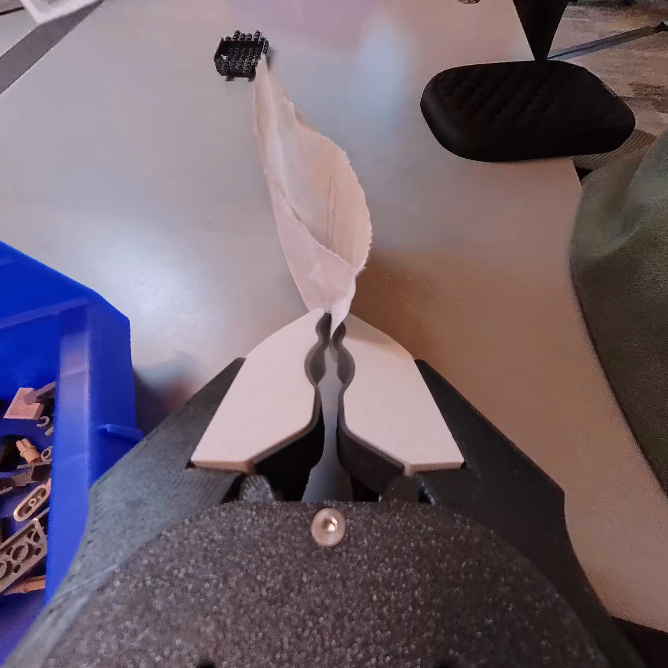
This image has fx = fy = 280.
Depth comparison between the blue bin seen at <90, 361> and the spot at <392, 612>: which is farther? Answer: the blue bin seen at <90, 361>
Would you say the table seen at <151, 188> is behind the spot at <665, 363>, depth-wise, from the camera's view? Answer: yes
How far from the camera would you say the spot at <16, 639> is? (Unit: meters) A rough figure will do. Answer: 0.11m
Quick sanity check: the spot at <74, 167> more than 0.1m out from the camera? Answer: yes
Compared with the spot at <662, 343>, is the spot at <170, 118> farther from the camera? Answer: yes
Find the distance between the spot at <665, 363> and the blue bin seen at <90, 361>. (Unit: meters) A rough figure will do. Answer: 0.27m
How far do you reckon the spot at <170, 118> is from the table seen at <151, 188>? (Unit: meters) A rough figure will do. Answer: 0.10m
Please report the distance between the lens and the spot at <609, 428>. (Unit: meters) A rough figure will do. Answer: 0.15m
